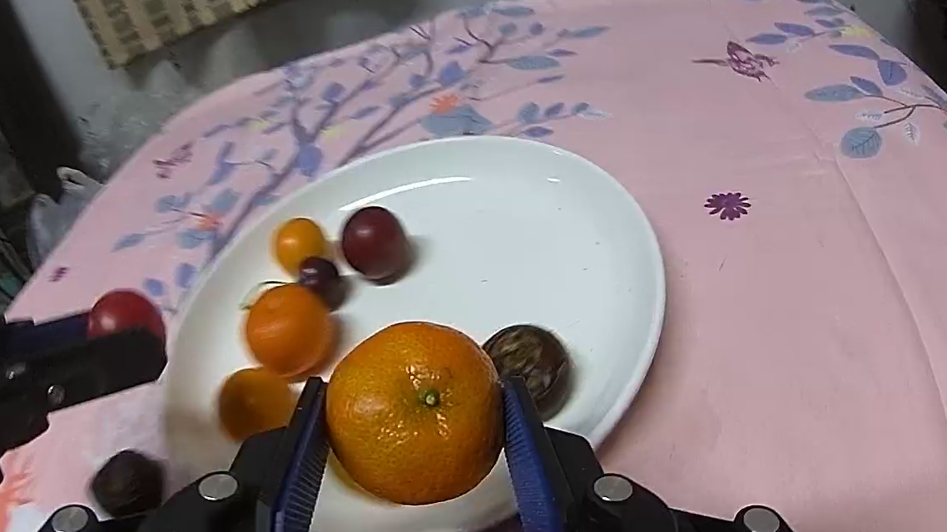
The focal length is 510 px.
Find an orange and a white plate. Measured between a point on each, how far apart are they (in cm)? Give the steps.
Orange: pixel (412, 399), depth ≈ 10.4 cm
White plate: pixel (518, 230), depth ≈ 28.3 cm
Offset across the image ≈ 7.4 cm
Depth offset = 28.3 - 10.4 = 17.9 cm
Distance = sqrt(offset across the image^2 + depth offset^2) = sqrt(7.4^2 + 17.9^2) = 19.4 cm
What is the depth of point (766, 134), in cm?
26.8
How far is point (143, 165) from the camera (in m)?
0.597
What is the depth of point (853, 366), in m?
0.150
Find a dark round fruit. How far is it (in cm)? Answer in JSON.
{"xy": [125, 485], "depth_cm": 21.8}
